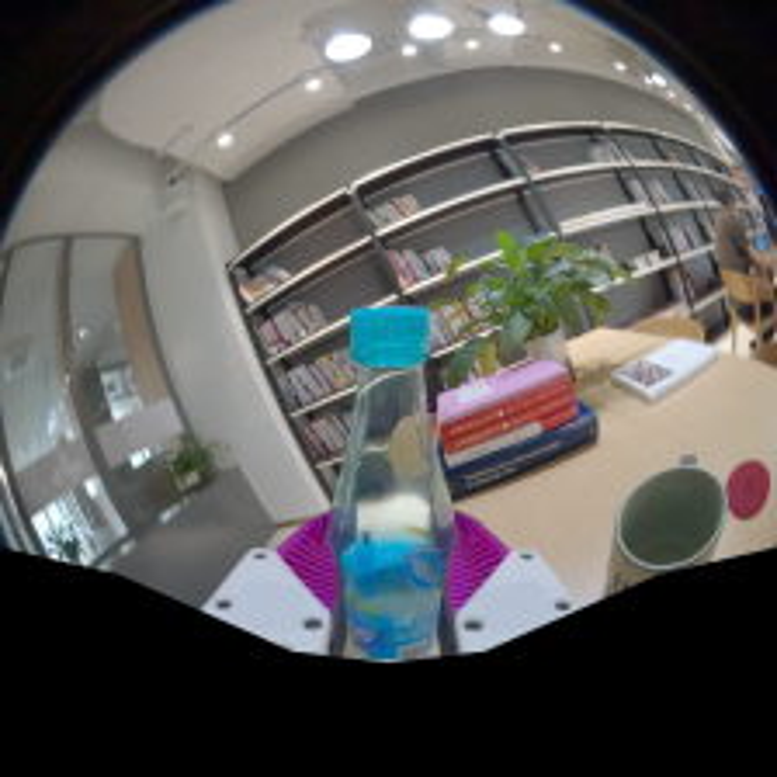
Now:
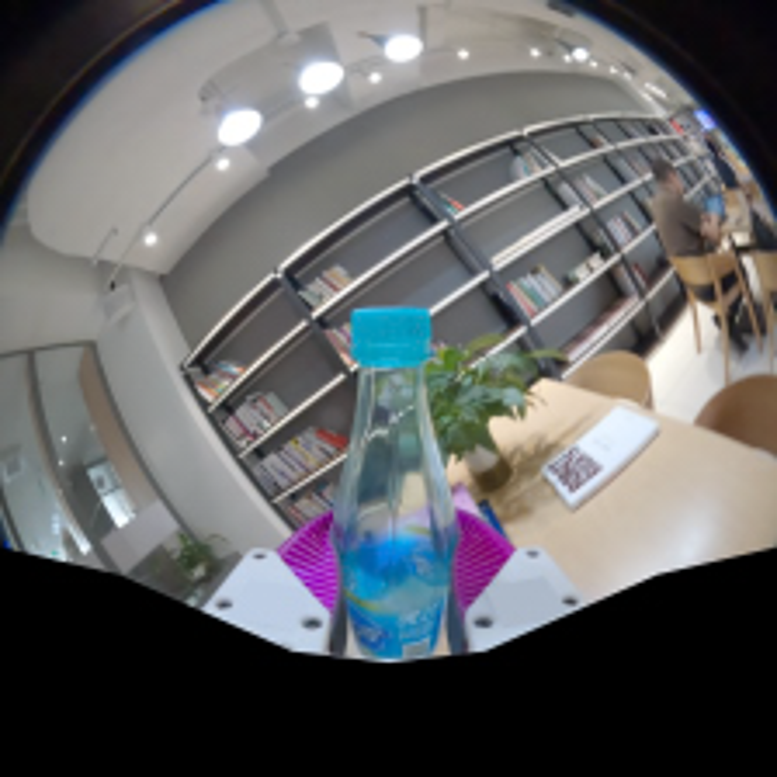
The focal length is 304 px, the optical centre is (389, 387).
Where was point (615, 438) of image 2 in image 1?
[681, 355]
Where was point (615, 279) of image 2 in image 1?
[668, 282]
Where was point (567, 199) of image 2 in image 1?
[635, 194]
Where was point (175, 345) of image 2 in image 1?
[225, 244]
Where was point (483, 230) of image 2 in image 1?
[555, 198]
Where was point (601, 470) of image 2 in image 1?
[673, 373]
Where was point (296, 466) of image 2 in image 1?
[323, 383]
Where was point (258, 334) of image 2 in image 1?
[314, 246]
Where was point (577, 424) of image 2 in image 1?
[639, 353]
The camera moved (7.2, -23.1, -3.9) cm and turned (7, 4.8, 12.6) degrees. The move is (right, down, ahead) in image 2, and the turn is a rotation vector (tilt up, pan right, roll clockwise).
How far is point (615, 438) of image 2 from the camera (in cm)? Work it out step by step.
Match in image 1: (681, 355)
Lens distortion: too large to triangulate
Depth by eye ≈ 45.8 cm
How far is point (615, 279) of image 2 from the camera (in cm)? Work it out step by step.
Match in image 1: (668, 282)
Lens distortion: too large to triangulate
Depth by eye ≈ 180.1 cm
